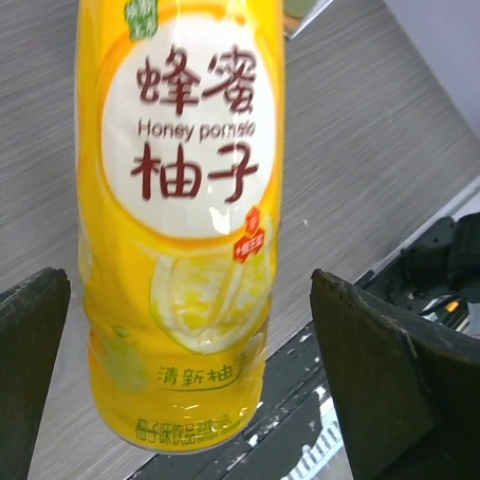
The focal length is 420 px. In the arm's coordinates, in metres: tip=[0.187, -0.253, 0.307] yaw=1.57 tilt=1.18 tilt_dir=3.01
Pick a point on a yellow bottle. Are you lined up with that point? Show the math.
Yellow bottle: at (180, 62)
Going straight down, the gripper lands at: (189, 279)
Error right in the image ≈ -0.021 m
Error up in the image ≈ 0.039 m
Image right, in the arm's axes = (cos(yaw), sin(yaw)) = (cos(1.57), sin(1.57)) = (0.001, 1.000)
Image up, in the arm's axes = (-sin(yaw), cos(yaw)) = (-1.000, 0.001)
Move = error right × image right + error up × image up = -0.021 × (0.001, 1.000) + 0.039 × (-1.000, 0.001) = (-0.039, -0.021) m
New position = tip + move = (0.187, -0.253) + (-0.039, -0.021) = (0.148, -0.274) m
Distance to move = √((-0.039)² + (-0.021)²) = 0.044 m
Lined up (within 0.02 m)? 0.044 ≥ 0.02, so no
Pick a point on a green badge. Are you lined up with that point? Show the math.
Green badge: at (142, 6)
Going straight down, the gripper lands at: (189, 279)
Error right in the image ≈ -0.030 m
Error up in the image ≈ 0.050 m
Image right, in the arm's axes = (cos(yaw), sin(yaw)) = (cos(1.57), sin(1.57)) = (0.001, 1.000)
Image up, in the arm's axes = (-sin(yaw), cos(yaw)) = (-1.000, 0.001)
Move = error right × image right + error up × image up = -0.030 × (0.001, 1.000) + 0.050 × (-1.000, 0.001) = (-0.050, -0.030) m
New position = tip + move = (0.187, -0.253) + (-0.050, -0.030) = (0.137, -0.283) m
Distance to move = √((-0.050)² + (-0.030)²) = 0.058 m
Lined up (within 0.02 m)? 0.058 ≥ 0.02, so no
